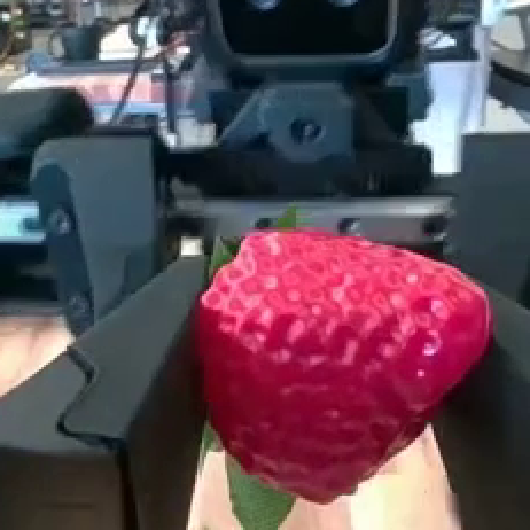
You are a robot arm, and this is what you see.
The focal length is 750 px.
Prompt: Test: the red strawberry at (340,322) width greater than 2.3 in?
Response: no

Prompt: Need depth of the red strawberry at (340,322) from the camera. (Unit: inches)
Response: about 3.2 in

